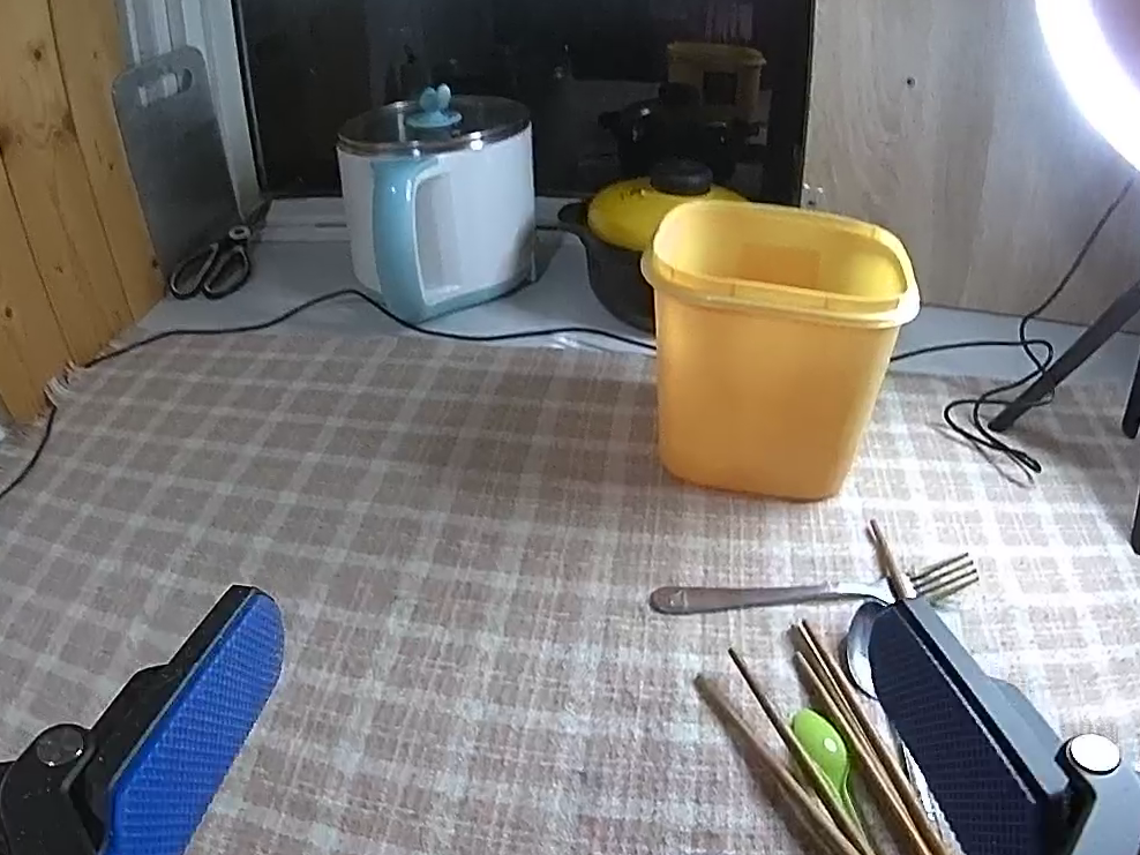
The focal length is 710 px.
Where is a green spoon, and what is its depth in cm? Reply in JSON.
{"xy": [825, 748], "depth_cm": 27.0}
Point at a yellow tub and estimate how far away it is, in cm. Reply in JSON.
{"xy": [773, 350], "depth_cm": 34.1}
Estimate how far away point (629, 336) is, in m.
0.554
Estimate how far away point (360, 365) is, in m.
0.526
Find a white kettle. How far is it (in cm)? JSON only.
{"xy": [439, 211], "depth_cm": 53.0}
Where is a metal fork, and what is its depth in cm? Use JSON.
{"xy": [796, 592], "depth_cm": 34.6}
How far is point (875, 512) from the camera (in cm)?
39.5
